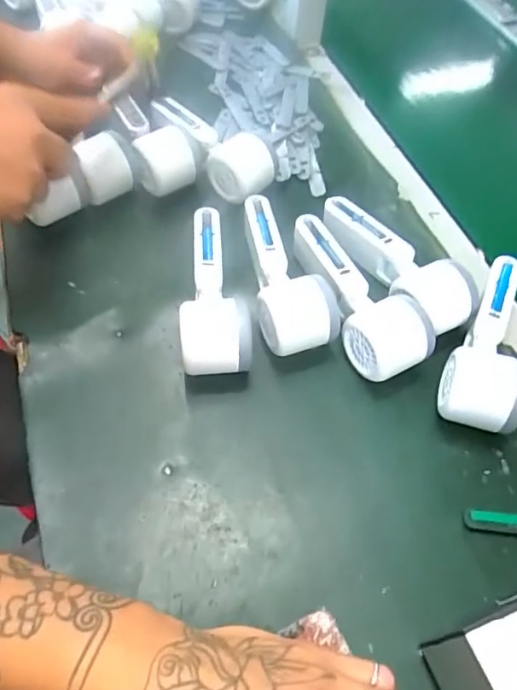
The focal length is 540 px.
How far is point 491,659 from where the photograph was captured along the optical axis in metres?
0.273

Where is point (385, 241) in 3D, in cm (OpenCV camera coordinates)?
(11.4, -9.4, 48.8)

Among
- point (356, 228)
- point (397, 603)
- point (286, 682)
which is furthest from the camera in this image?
point (356, 228)

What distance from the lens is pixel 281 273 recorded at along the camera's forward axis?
0.459m

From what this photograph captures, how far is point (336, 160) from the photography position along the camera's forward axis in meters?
0.644

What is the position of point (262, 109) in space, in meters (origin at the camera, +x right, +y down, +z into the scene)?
(0.005, -0.279, 0.642)

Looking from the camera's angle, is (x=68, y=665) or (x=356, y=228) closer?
(x=68, y=665)

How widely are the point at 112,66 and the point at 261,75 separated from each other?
21.9 cm

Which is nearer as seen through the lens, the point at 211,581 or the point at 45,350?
the point at 211,581

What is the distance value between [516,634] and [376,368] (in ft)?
0.671

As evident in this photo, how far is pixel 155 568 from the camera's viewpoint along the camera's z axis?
1.180 ft

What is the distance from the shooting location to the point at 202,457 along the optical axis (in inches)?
16.17

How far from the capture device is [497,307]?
45.1cm

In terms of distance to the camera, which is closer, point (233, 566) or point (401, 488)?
point (233, 566)

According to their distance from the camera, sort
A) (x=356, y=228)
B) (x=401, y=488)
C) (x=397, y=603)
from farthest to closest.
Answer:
(x=356, y=228), (x=401, y=488), (x=397, y=603)

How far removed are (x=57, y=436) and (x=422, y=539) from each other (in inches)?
11.02

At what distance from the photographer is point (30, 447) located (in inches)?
16.14

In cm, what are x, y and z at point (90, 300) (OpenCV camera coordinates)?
(-15.1, -4.0, 48.6)

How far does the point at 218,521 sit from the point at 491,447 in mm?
220

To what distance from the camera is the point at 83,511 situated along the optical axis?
1.261 ft

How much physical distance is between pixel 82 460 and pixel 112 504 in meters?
0.042

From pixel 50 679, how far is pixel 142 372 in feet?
0.748

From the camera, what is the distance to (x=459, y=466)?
0.417 metres
